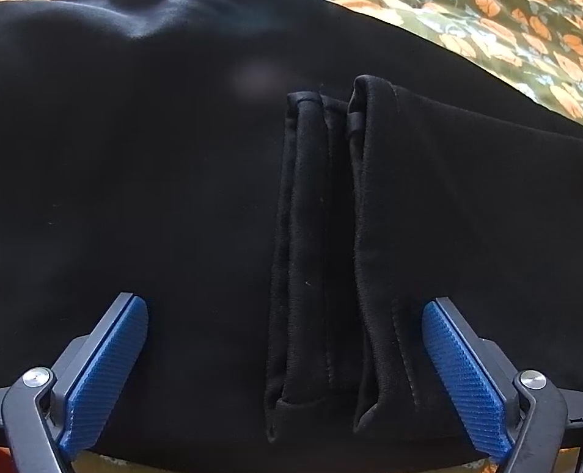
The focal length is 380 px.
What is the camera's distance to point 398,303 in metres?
0.108

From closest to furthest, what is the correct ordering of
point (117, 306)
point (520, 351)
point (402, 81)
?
point (117, 306) < point (520, 351) < point (402, 81)

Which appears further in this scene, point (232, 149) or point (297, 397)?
point (232, 149)

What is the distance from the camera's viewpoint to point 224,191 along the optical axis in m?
0.125

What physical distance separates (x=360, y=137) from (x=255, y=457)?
10.8cm

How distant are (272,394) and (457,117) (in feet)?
0.419

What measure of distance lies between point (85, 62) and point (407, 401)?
16.5 cm

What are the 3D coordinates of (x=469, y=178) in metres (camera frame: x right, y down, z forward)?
(0.070, -0.022, 0.137)

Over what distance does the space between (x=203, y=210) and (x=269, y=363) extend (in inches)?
2.07

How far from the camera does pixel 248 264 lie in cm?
11.6

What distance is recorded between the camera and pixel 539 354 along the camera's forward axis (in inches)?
4.75

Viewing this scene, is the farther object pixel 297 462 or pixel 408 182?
pixel 408 182

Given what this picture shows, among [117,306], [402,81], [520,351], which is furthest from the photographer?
[402,81]

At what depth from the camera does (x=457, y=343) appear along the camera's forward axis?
89 mm

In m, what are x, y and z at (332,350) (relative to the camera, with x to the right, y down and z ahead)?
(0.012, 0.033, 0.104)

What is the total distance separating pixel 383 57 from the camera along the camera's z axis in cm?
17.2

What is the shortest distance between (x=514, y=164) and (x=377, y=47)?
0.090 m

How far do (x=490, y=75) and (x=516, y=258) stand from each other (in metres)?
0.115

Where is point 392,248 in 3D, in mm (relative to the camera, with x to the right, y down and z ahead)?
(31, 4, 114)

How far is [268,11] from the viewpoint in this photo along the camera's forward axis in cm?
16.4

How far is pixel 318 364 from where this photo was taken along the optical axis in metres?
0.102

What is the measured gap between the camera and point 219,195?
124mm

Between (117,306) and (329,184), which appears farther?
(329,184)
